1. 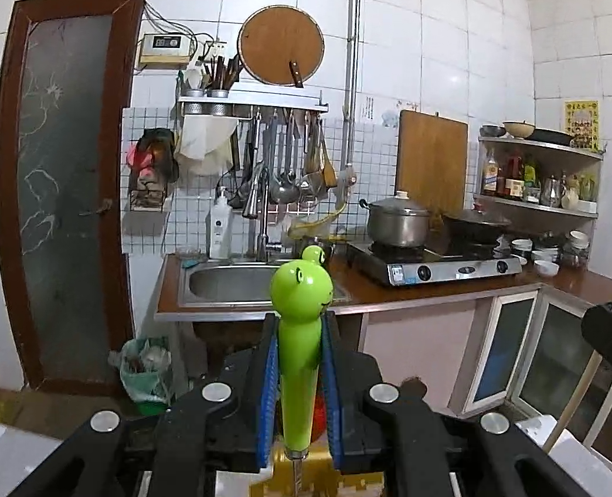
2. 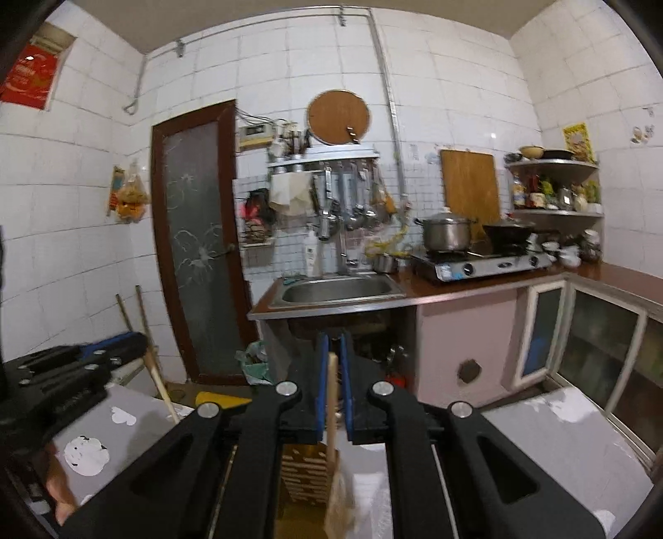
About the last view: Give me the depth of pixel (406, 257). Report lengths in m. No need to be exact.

Roughly 1.3 m.

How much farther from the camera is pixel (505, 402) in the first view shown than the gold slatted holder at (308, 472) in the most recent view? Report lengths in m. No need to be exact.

1.3 m.

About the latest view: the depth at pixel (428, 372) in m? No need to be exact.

Roughly 1.0 m.

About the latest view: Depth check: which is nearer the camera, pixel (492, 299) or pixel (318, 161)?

Pixel (492, 299).

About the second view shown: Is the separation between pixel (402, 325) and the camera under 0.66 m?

No.

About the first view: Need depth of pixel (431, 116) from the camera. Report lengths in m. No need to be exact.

Roughly 1.6 m.

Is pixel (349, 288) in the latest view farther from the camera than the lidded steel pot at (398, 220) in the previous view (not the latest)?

No.

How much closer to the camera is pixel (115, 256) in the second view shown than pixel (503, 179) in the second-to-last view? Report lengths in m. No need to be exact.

0.5 m.

